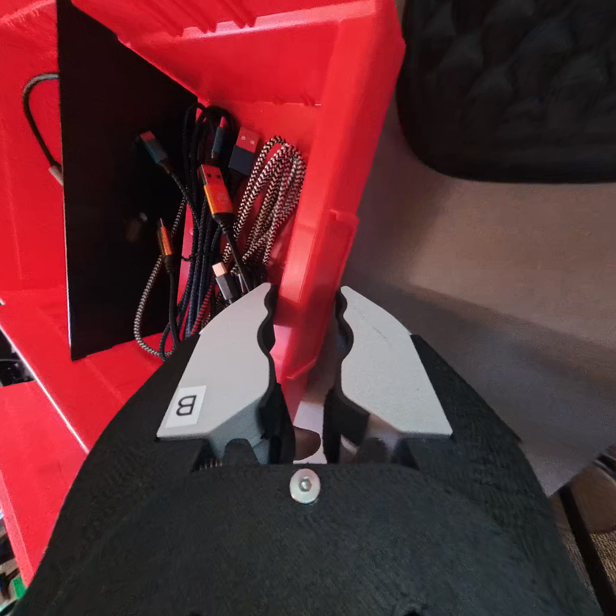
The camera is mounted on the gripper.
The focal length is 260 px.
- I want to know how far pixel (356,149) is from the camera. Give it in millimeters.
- 98 millimeters
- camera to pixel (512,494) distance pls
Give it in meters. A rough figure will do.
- 0.05 meters
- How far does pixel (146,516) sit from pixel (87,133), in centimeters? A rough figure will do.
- 18 centimeters
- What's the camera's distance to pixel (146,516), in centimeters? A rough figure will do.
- 5 centimeters
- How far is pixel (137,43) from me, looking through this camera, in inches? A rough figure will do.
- 5 inches
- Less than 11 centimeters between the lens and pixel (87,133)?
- Nope
